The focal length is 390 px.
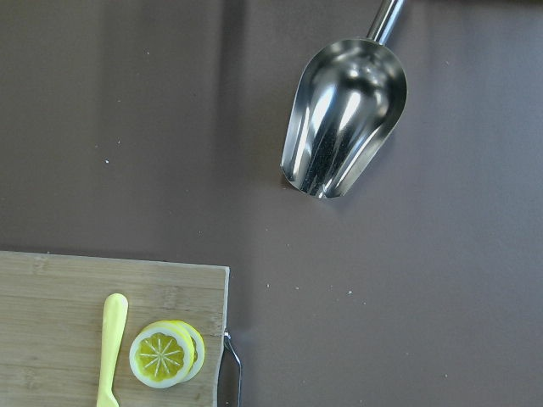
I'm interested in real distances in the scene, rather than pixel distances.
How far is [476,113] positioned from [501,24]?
93mm

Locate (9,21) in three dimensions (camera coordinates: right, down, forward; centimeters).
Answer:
(-27.7, -19.0, 41.0)

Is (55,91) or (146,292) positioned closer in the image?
(146,292)

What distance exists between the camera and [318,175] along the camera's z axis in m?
0.373

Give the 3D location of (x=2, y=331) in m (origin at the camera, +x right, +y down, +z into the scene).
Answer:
(-0.265, 0.127, 0.383)

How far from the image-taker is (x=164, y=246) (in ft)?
1.295

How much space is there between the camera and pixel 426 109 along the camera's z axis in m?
0.387

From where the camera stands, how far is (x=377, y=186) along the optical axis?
0.387 m

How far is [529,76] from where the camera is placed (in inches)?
15.10

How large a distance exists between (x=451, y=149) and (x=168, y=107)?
28.6 centimetres

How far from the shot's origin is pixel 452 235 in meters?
0.383

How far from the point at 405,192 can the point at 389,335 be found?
141 mm

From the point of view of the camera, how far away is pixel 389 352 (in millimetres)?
382

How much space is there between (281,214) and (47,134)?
0.835ft

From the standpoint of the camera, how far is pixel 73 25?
16.02 inches

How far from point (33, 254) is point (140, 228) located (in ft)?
0.346

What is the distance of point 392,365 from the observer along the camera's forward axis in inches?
15.02

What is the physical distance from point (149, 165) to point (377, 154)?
22.9cm

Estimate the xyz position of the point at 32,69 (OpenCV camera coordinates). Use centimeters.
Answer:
(-25.0, -13.8, 40.7)
